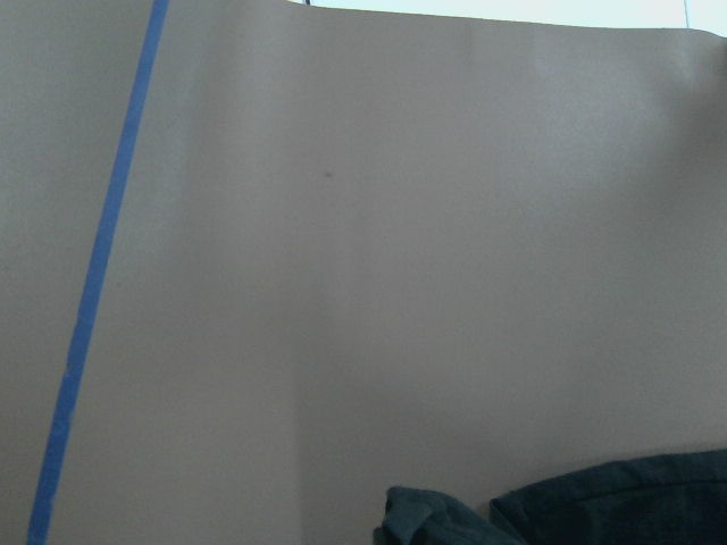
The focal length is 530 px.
Question: I'd like the distance from the camera to the spot at [546, 251].
a: 55.3 cm
b: 29.1 cm
Answer: b

Question: Could you estimate how far the spot at [382, 304] is from the camera?
a: 28.3 cm
b: 18.4 cm
c: 12.0 cm
Answer: a

Question: Compute the norm of the vector from the spot at [546, 251] to the spot at [57, 122].
a: 29.6 cm
b: 6.3 cm
c: 10.5 cm
d: 17.7 cm
Answer: a

Question: Estimate how far from the lens the spot at [397, 383] is.
a: 27.1 cm
b: 8.9 cm
c: 5.1 cm
d: 15.5 cm
Answer: a

